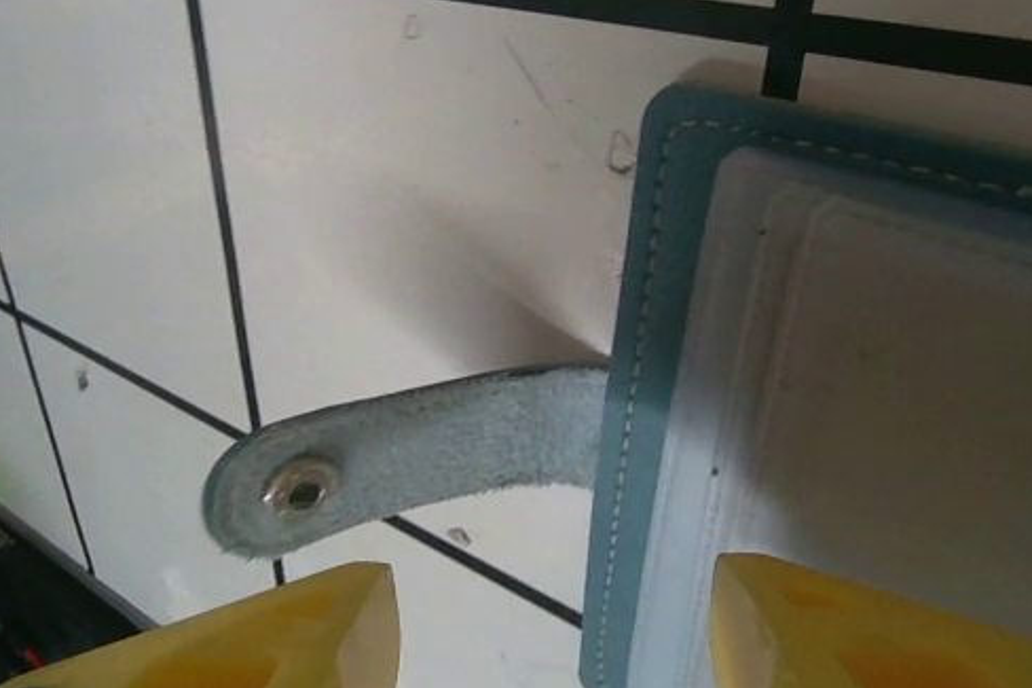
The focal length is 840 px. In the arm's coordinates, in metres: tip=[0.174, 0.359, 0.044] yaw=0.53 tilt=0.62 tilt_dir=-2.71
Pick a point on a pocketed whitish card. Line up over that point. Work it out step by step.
Pocketed whitish card: at (912, 360)
Spot straight below the gripper: (656, 492)
Error right in the picture ≈ 0.028 m
Error up in the picture ≈ 0.029 m
Picture right, in the arm's axes = (cos(yaw), sin(yaw)) = (cos(0.53), sin(0.53)) = (0.863, 0.506)
Picture up, in the arm's axes = (-sin(yaw), cos(yaw)) = (-0.506, 0.863)
Move = error right × picture right + error up × picture up = 0.028 × (0.863, 0.506) + 0.029 × (-0.506, 0.863) = (0.009, 0.039) m
Goal = tip + move = (0.174, 0.359) + (0.009, 0.039) = (0.183, 0.398) m
Length of the move = √(0.009² + 0.039²) = 0.040 m
Lined up before moving (within 0.02 m)? 0.040 ≥ 0.02, so no
